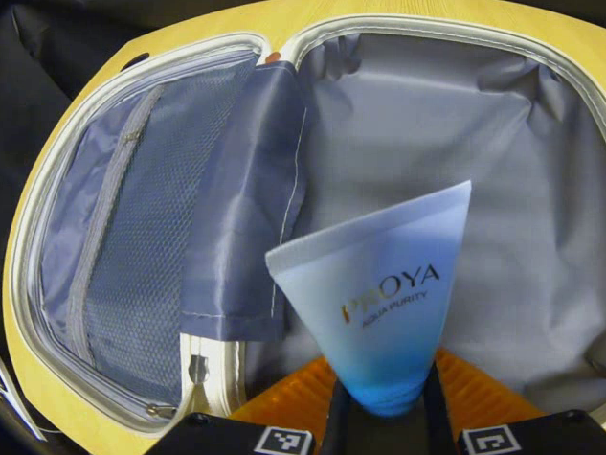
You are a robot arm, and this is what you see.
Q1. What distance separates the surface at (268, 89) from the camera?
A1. From where the picture was taken, the surface at (268, 89) is about 14.4 cm away.

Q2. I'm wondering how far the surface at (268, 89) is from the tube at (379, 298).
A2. The distance from the tube at (379, 298) to the surface at (268, 89) is 12.8 cm.

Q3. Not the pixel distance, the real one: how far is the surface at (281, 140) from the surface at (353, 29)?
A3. A string stretched from the surface at (281, 140) to the surface at (353, 29) would measure 11.5 cm.

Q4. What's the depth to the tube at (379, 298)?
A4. Looking through the camera, the tube at (379, 298) is about 7.6 cm away.

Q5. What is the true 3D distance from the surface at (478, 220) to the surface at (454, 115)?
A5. distance from the surface at (478, 220) to the surface at (454, 115) is roughly 9.0 cm

